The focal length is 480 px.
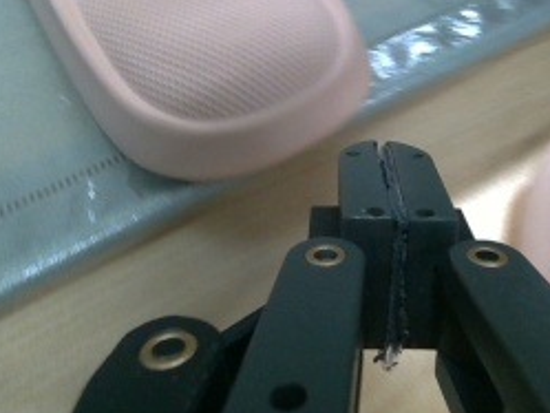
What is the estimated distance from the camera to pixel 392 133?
16.7 centimetres

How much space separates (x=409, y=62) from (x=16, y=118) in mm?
141

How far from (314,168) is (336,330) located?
0.107 m

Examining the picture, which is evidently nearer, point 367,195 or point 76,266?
point 367,195

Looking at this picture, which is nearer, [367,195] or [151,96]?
[367,195]

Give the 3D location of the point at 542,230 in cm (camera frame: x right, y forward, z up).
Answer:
(7.7, 12.9, -0.7)

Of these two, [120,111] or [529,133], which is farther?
[529,133]

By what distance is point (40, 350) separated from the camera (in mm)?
144

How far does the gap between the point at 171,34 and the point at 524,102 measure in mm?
128

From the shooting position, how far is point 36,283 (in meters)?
0.151

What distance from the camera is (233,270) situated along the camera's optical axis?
14.9cm

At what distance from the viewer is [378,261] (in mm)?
82

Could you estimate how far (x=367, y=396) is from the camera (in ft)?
0.428

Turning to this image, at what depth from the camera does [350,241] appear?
83 mm

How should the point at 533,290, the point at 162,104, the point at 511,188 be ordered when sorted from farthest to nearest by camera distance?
the point at 511,188 → the point at 162,104 → the point at 533,290

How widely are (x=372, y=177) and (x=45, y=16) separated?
0.130m

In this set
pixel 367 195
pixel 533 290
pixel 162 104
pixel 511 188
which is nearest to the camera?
pixel 533 290

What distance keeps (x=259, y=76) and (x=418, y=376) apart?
0.096m

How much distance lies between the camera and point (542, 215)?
0.131m

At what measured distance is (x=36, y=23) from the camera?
0.197 meters

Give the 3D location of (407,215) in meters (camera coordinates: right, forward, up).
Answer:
(0.023, 0.081, -0.002)

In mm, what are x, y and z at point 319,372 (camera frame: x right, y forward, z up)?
(5, 54, -18)

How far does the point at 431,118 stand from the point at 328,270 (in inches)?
4.60
